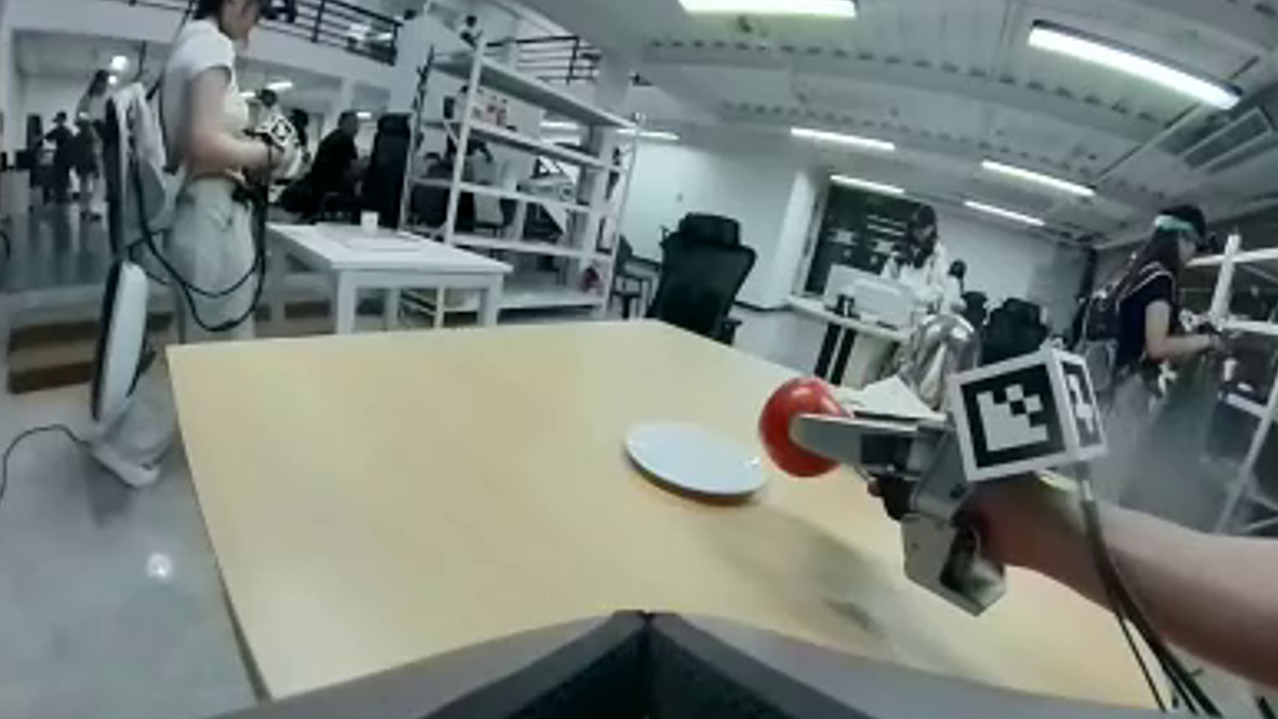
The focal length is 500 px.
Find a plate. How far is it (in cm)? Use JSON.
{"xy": [690, 458], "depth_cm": 51.2}
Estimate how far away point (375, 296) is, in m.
3.740
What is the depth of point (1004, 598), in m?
0.373
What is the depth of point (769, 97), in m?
4.841
